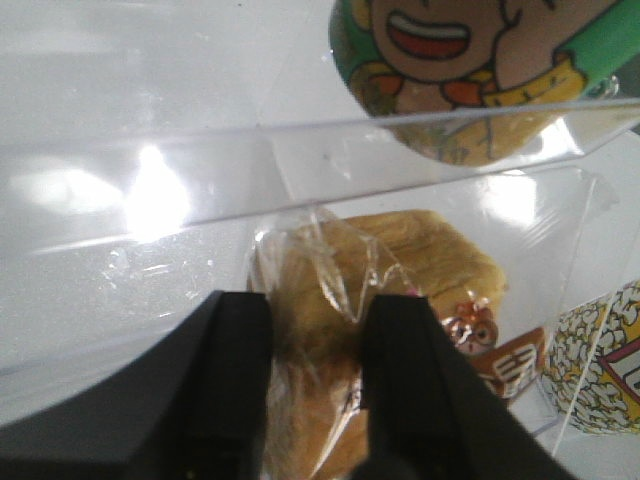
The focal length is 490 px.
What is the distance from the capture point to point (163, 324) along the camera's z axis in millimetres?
273

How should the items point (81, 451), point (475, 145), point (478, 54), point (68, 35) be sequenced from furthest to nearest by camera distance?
point (68, 35) → point (475, 145) → point (478, 54) → point (81, 451)

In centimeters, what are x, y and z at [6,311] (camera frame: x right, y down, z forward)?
(-15.7, 4.7, 24.6)

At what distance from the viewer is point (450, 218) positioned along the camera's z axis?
15.48 inches

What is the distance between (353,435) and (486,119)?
0.266ft

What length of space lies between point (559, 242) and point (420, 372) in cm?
40.9

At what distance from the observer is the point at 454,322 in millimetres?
144

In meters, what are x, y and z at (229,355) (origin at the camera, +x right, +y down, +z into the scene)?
(-0.017, 0.026, 0.091)

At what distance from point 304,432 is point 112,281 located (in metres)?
0.196

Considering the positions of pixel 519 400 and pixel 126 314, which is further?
pixel 519 400

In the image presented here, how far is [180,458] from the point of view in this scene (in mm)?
75

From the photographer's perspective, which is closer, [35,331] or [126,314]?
[35,331]

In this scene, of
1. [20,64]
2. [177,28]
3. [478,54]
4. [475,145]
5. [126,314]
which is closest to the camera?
[478,54]

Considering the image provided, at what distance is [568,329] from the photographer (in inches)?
13.92

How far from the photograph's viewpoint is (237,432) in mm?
74

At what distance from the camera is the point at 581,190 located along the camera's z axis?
49.5 centimetres

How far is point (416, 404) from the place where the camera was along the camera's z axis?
8.0cm

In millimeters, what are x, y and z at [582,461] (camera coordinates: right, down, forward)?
(185, 172, 349)

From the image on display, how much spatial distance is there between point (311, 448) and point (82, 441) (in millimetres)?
63

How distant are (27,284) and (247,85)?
204 millimetres

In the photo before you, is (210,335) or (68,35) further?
(68,35)

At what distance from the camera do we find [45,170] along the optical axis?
0.284 m

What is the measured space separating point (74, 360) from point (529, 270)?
0.342 meters
